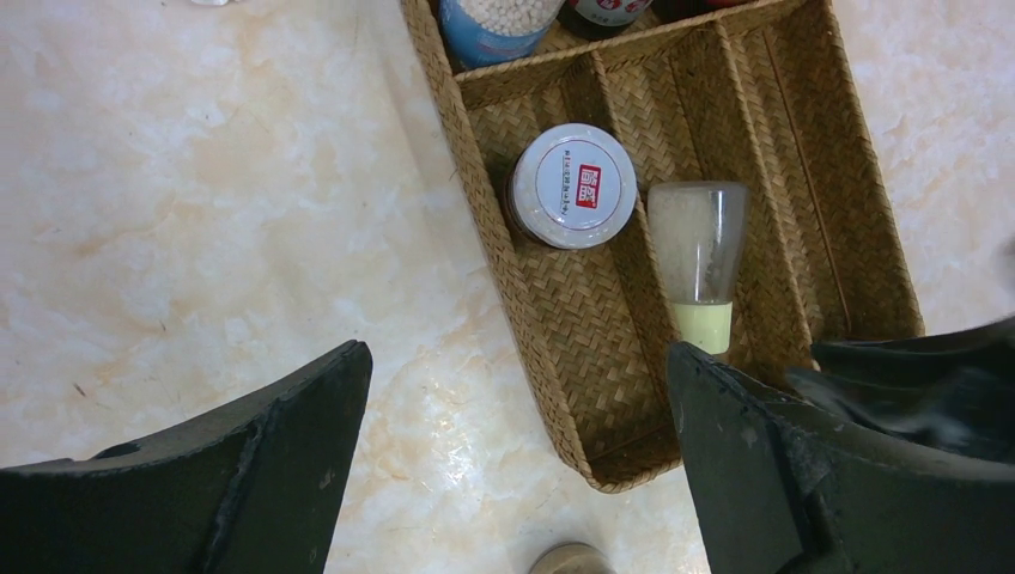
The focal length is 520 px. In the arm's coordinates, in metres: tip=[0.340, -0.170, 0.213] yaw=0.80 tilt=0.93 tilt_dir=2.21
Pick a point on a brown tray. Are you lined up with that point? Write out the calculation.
Brown tray: pixel (717, 90)
Going straight down, the gripper lands at: (454, 328)
Error right in the picture ≈ 0.163 m
Error up in the picture ≈ 0.154 m
Picture right, in the arm's axes = (cos(yaw), sin(yaw)) = (cos(0.80), sin(0.80)) = (0.697, 0.717)
Picture up, in the arm's axes = (-sin(yaw), cos(yaw)) = (-0.717, 0.697)
Move = error right * picture right + error up * picture up = 0.163 * (0.697, 0.717) + 0.154 * (-0.717, 0.697) = (0.003, 0.224) m
Target = tip + move = (0.340, -0.170) + (0.003, 0.224) = (0.343, 0.054) m
Distance to move = sqrt(0.003^2 + 0.224^2) = 0.224 m
Lined up (within 0.02 m)? 0.224 >= 0.02, so no
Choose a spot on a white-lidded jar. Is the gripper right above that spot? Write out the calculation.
White-lidded jar: pixel (569, 197)
Going straight down, the gripper lands at: (454, 328)
Error right in the picture ≈ 0.046 m
Error up in the picture ≈ 0.067 m
Picture right, in the arm's axes = (cos(yaw), sin(yaw)) = (cos(0.80), sin(0.80)) = (0.697, 0.717)
Picture up, in the arm's axes = (-sin(yaw), cos(yaw)) = (-0.717, 0.697)
Move = error right * picture right + error up * picture up = 0.046 * (0.697, 0.717) + 0.067 * (-0.717, 0.697) = (-0.016, 0.080) m
Target = tip + move = (0.340, -0.170) + (-0.016, 0.080) = (0.324, -0.090) m
Distance to move = sqrt((-0.016)^2 + 0.080^2) = 0.082 m
Lined up (within 0.02 m)? 0.082 >= 0.02, so no
